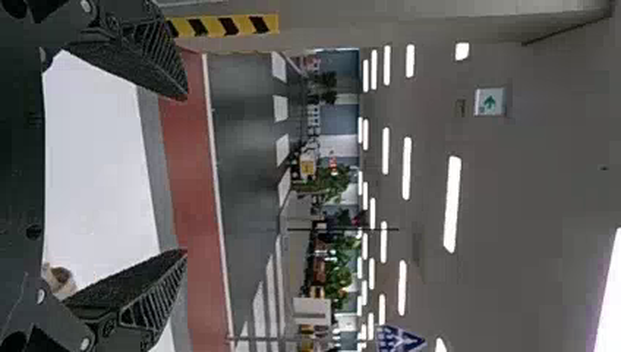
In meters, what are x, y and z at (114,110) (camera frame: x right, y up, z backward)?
(-0.265, 0.087, -0.427)

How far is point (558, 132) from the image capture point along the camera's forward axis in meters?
2.21

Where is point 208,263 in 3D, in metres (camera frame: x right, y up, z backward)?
(-0.927, -0.805, -2.877)

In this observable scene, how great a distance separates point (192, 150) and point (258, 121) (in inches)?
104.47

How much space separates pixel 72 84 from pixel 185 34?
1.85 metres

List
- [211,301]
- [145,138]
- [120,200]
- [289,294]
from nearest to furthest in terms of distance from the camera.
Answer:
[120,200], [145,138], [211,301], [289,294]

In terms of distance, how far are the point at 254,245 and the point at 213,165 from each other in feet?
6.47

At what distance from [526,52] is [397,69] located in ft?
15.87

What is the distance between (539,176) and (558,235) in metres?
0.45

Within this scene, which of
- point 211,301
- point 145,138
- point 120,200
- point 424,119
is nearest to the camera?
point 120,200

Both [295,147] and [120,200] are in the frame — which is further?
[295,147]

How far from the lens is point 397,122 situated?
738.5 cm

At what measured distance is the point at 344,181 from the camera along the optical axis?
31.692ft

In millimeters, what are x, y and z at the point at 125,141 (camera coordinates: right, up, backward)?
(-263, 47, -447)

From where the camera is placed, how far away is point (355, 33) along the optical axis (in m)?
2.10

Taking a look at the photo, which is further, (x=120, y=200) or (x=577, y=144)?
(x=577, y=144)

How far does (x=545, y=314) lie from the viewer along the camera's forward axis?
2.40 meters

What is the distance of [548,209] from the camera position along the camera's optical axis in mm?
2328

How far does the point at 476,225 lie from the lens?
11.462 feet

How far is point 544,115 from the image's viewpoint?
2347 millimetres

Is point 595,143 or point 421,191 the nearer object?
point 595,143

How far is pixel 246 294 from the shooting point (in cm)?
415.7

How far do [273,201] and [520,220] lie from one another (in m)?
4.43
